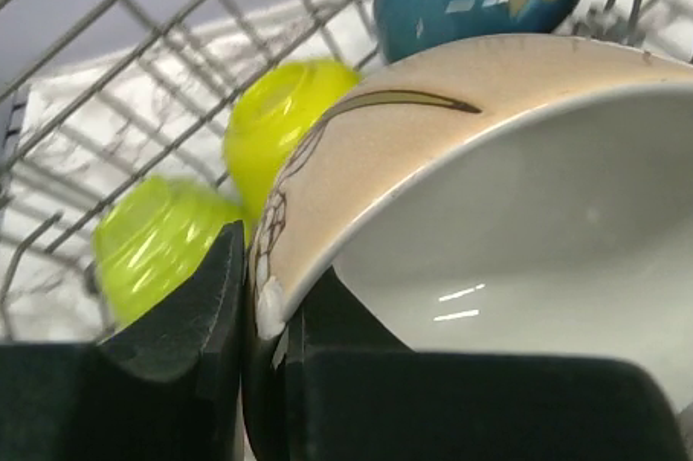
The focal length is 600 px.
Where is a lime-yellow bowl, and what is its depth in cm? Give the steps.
Position in the image: (153, 240)
Edge pixels: (104, 292), (204, 185)
Apparent size = √((204 - 104)² + (292 - 185)²) = 146 px
True size ≈ 8.4 cm
Depth = focal length × true size / apparent size = 600 × 8.4 / 146 = 34.5 cm
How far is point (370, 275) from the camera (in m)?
0.159
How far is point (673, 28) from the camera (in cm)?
39.6
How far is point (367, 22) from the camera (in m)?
0.475
